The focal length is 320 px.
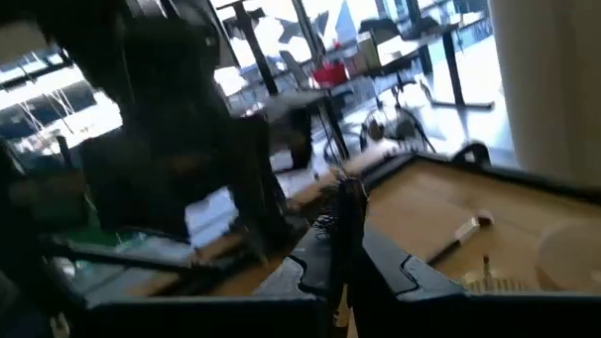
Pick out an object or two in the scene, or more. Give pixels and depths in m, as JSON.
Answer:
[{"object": "makeup brush", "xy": [343, 232], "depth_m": 0.092}]

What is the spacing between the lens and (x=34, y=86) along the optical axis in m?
2.675

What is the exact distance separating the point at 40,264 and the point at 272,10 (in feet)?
10.208

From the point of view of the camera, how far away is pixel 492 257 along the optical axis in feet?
1.397

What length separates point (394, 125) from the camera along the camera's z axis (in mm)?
2513

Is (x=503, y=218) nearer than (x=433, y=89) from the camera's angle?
Yes

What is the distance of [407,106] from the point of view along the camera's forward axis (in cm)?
347.7

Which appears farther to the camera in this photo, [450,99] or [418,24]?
[450,99]

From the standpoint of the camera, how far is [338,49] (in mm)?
3165

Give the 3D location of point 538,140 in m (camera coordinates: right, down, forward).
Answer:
(0.200, -0.024, 0.263)

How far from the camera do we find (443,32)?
8.303ft

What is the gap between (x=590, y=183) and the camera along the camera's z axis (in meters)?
0.241

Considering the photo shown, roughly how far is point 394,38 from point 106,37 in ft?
8.940

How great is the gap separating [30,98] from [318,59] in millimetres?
2410

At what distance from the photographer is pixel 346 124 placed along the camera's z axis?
3167 millimetres

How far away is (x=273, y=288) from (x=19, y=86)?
136.93 inches

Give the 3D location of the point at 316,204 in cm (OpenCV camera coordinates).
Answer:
(3.7, 7.9, 71.3)

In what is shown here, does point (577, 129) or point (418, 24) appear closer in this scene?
point (577, 129)
